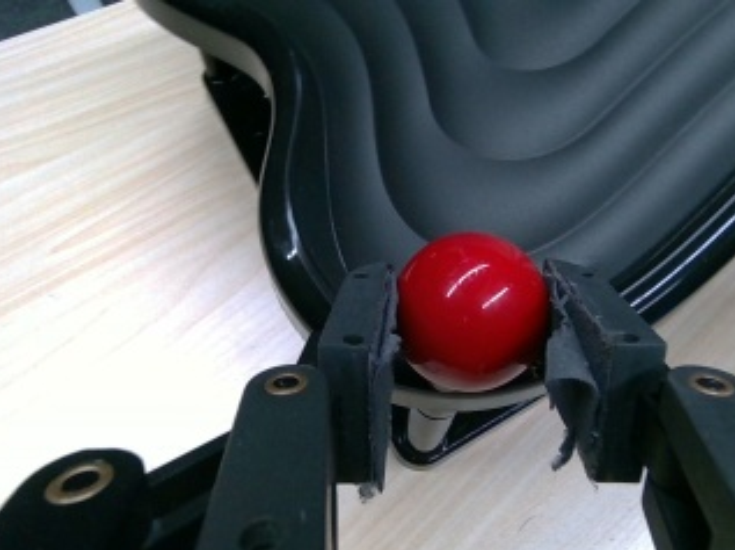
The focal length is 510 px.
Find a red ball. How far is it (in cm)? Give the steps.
Location: (471, 307)
Opposite edges: (472, 233), (472, 391)
Size in the image = 391 - 233 = 158 px
True size: about 3.0 cm
Distance from the camera = focal length * true size / size in the image = 510 * 3.0 / 158 = 9.7 cm
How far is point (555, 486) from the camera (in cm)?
21.8
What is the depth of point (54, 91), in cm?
31.0
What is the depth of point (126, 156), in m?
0.288
